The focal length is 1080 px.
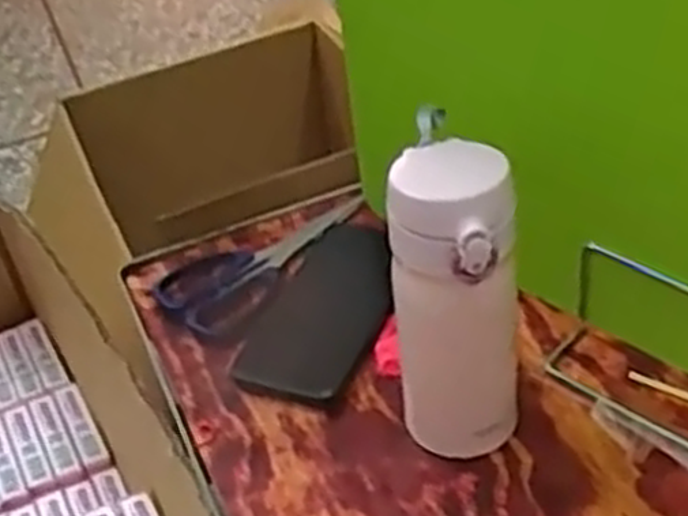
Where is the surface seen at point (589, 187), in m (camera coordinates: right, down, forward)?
(0.201, -0.058, 0.884)

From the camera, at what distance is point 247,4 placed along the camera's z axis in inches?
90.57

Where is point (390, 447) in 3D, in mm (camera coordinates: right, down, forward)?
(28, 115, 653)

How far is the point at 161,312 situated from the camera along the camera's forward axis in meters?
0.760

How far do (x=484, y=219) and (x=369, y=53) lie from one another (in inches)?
9.90

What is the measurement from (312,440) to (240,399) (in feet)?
0.197

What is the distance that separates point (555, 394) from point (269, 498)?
18.6 centimetres

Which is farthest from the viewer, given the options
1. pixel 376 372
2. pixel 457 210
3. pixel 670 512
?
pixel 376 372

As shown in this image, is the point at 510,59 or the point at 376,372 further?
the point at 510,59

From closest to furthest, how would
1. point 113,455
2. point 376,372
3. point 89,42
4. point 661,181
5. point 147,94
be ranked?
point 376,372 → point 113,455 → point 661,181 → point 147,94 → point 89,42

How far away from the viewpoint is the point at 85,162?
1.139 meters

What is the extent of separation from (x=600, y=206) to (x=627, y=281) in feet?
0.667

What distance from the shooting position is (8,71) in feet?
6.763

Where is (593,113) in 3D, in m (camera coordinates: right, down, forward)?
(0.200, -0.116, 0.867)

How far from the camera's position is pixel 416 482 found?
62.8 centimetres

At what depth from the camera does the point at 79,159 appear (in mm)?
1144

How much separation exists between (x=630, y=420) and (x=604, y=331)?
0.251 ft

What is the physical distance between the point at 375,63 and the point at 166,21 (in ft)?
5.150

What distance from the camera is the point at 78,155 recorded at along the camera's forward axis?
1149mm

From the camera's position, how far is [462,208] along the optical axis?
0.522 m

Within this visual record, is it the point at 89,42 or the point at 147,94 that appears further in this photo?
the point at 89,42

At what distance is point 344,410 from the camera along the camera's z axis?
2.235 feet

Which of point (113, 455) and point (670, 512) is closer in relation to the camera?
point (670, 512)
